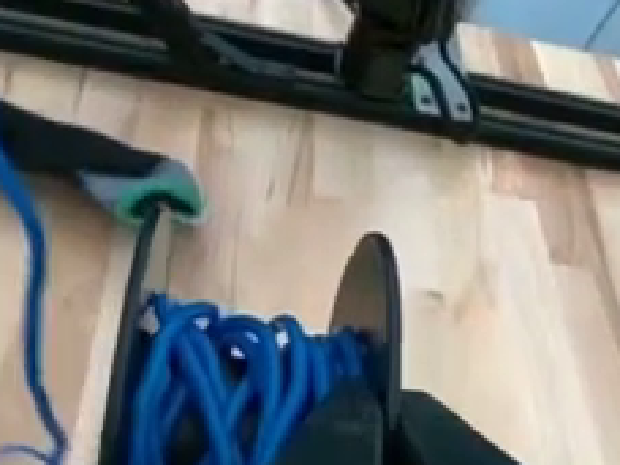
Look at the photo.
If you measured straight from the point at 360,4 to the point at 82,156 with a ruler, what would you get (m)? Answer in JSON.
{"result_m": 0.229}
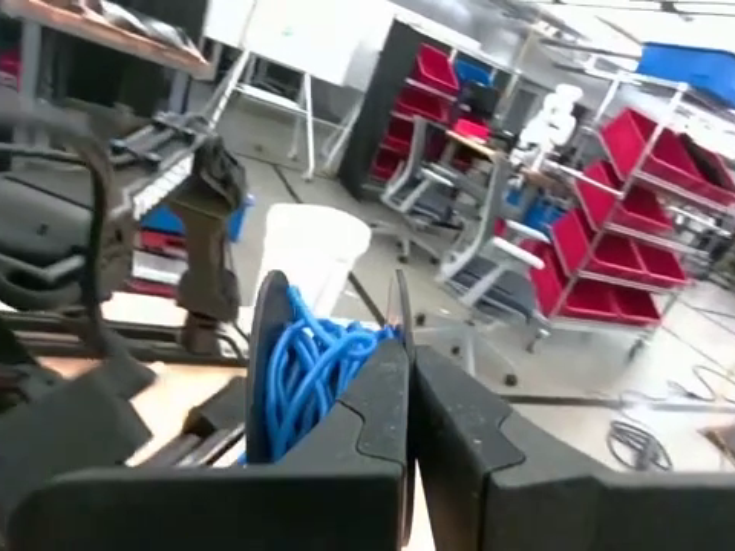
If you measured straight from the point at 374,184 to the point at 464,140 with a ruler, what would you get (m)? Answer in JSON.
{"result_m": 1.026}
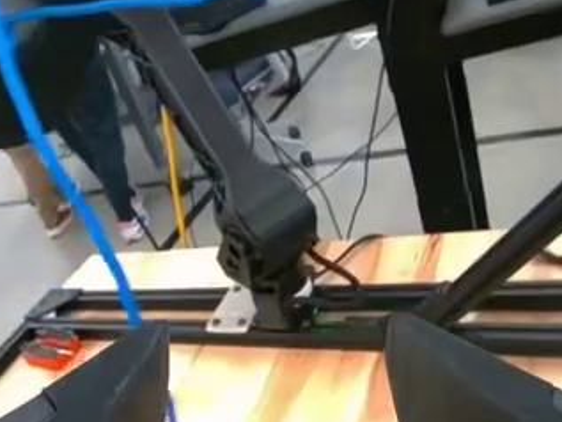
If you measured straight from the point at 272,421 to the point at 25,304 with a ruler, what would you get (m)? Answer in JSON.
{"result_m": 2.354}
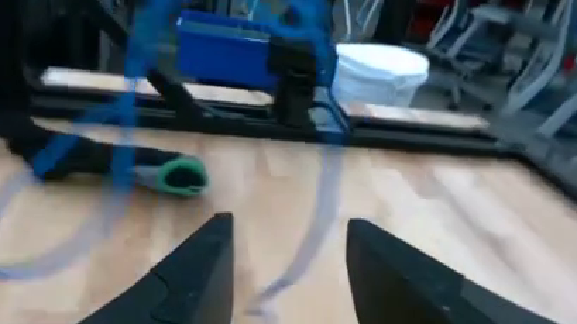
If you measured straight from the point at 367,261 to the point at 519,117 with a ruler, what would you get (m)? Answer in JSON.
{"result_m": 2.310}
